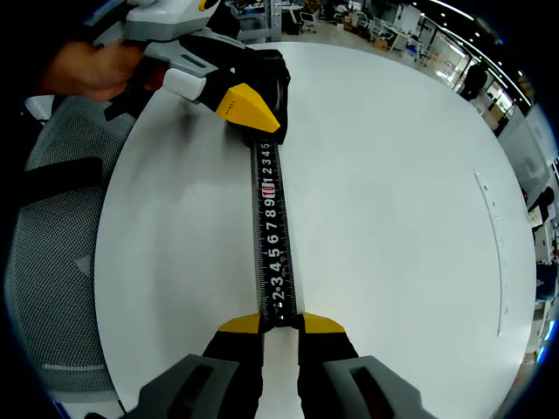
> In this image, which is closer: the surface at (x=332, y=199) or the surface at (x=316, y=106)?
The surface at (x=332, y=199).
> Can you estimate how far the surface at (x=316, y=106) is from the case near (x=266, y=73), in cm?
10.6 cm.
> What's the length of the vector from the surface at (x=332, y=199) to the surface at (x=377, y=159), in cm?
8.0 cm.
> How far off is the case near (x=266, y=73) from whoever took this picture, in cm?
11.7 cm.
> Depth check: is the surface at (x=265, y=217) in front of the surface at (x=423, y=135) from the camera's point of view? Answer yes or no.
Yes.
